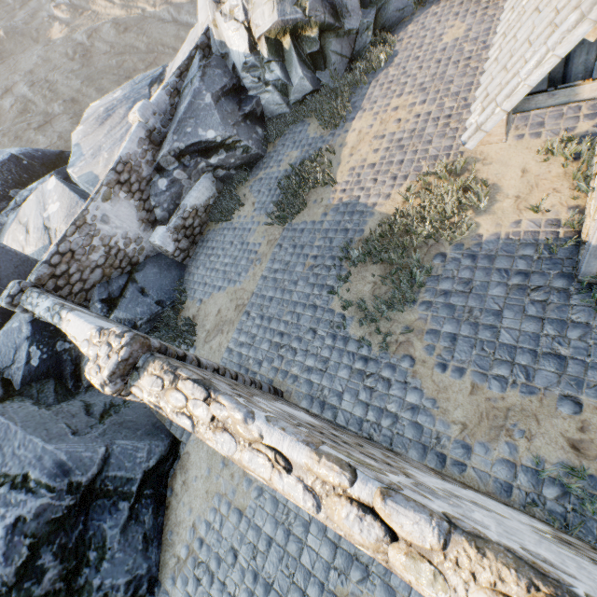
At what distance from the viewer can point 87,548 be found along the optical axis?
5.12 m

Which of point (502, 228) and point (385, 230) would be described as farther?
point (385, 230)

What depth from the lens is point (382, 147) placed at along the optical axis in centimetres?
757

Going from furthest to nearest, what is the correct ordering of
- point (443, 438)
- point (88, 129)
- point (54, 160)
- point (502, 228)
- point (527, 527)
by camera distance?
point (54, 160) > point (88, 129) > point (502, 228) > point (443, 438) > point (527, 527)

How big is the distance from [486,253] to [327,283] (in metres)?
2.97

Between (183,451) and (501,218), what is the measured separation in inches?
305

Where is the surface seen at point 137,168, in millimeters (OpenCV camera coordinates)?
(-4957, -4009, 9195)

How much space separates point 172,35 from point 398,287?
47334 mm

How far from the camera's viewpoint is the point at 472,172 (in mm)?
5789

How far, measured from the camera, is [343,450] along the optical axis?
238cm

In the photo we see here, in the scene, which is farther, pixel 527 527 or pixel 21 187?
pixel 21 187

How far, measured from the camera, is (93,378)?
3.45 metres

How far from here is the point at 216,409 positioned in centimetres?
267

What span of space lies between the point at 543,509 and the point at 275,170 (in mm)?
9782

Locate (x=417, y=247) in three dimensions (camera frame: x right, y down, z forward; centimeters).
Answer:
(231, -99, 579)

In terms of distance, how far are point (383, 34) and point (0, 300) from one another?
13.4 meters

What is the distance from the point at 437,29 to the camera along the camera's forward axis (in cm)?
864

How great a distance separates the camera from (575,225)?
4.49 m

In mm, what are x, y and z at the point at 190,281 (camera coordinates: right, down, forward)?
(-3367, -539, 9328)

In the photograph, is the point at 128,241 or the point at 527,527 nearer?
the point at 527,527

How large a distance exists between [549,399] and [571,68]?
3.64 m

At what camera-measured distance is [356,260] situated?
6211 mm

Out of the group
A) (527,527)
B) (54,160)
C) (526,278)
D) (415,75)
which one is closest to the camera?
(527,527)
